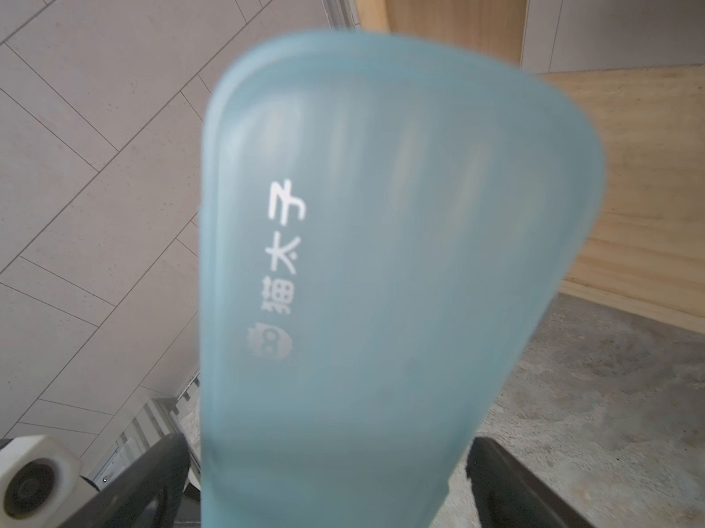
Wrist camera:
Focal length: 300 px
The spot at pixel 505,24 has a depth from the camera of 245 mm.
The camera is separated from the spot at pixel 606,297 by 199 mm.
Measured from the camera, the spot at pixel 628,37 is 394 mm away.
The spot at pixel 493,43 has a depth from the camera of 238 mm.
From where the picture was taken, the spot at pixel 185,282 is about 519 mm away.
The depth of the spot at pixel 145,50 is 391 mm.
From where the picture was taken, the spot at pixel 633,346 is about 356 mm away.
